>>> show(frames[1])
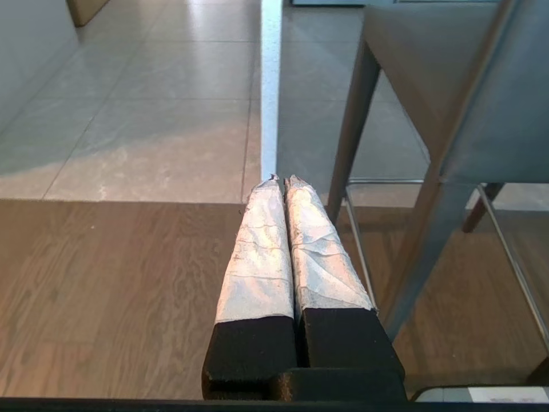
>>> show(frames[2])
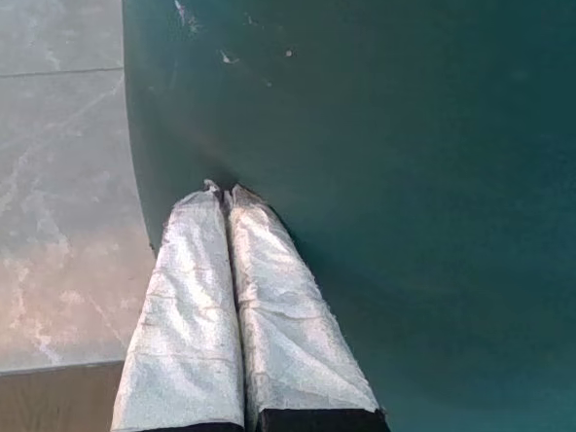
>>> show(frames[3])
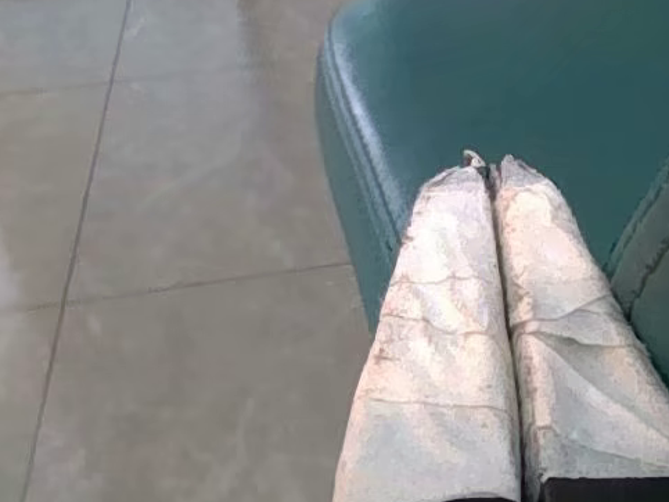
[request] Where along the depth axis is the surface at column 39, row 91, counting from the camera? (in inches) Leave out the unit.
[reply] 62.0
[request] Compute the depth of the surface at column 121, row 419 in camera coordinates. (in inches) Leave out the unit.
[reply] 39.6
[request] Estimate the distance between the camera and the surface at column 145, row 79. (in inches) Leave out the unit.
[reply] 62.2
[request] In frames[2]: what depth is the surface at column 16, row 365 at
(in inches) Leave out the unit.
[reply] 28.5
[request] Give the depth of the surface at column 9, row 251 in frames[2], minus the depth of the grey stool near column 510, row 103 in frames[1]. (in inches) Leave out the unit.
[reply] 20.4
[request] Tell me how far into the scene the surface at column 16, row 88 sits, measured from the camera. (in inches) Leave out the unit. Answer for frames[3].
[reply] 62.6
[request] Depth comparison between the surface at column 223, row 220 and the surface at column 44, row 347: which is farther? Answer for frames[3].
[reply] surface at column 223, row 220
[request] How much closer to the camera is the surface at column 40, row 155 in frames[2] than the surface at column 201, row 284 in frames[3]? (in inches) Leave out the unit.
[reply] 7.6
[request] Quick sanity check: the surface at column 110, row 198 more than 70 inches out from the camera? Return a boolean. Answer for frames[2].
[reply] False
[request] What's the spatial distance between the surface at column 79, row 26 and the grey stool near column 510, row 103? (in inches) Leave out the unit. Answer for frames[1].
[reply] 88.9
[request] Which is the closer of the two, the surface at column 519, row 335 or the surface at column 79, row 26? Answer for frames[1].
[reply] surface at column 519, row 335
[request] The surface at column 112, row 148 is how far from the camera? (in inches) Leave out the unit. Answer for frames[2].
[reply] 39.5
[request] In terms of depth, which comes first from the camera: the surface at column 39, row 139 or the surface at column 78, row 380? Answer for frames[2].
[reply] surface at column 78, row 380
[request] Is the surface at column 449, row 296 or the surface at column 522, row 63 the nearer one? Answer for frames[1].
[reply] surface at column 522, row 63
